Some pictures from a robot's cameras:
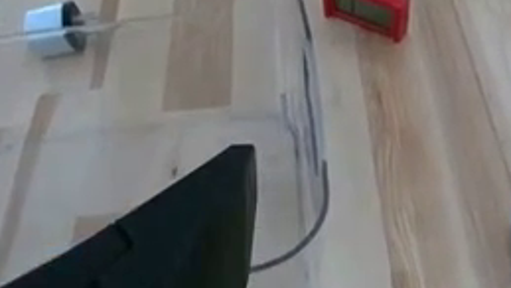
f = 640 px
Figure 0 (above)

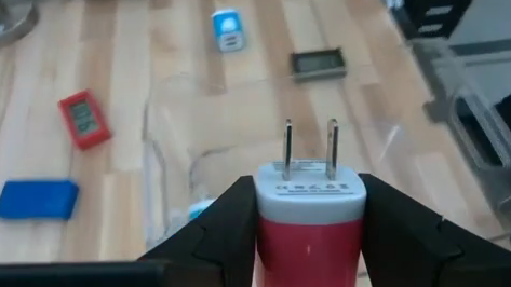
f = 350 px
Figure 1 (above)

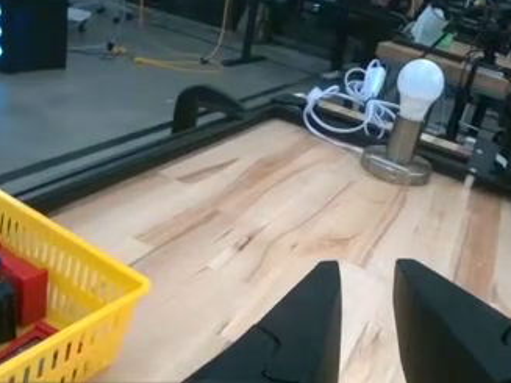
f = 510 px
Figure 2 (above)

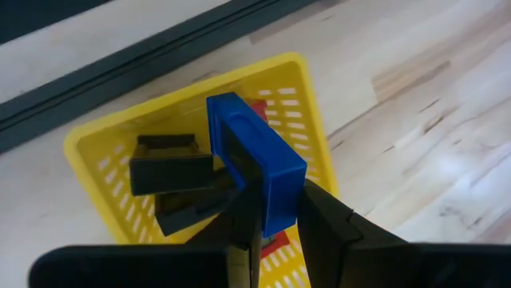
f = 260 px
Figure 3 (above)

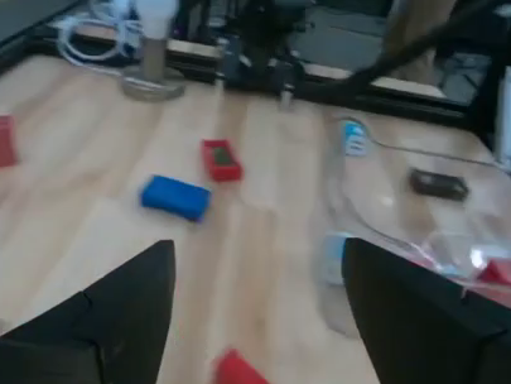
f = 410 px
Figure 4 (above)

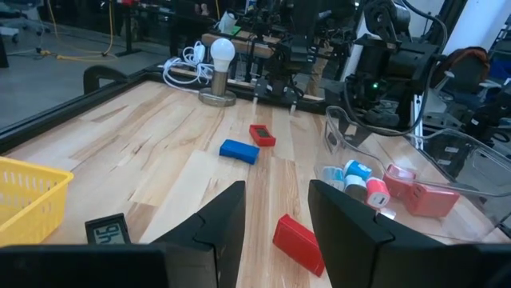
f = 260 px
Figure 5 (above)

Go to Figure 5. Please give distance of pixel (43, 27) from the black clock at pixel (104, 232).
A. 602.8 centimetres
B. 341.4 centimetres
A.
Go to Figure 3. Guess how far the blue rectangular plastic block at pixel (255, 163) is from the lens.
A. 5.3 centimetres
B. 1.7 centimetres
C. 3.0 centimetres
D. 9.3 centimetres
D.
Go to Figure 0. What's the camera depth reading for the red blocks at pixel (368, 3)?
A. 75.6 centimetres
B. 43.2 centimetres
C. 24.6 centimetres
B.
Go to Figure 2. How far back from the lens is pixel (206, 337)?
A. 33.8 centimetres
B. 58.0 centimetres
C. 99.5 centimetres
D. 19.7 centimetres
A.
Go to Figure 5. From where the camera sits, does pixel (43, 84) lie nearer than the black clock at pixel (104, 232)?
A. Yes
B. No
B.
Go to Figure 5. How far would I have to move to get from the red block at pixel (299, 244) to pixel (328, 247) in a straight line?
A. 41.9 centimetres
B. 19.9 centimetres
B.
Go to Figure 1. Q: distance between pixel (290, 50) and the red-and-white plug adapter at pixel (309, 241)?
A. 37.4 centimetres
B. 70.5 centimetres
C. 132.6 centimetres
A.
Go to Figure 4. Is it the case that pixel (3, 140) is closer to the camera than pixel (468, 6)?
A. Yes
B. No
A.
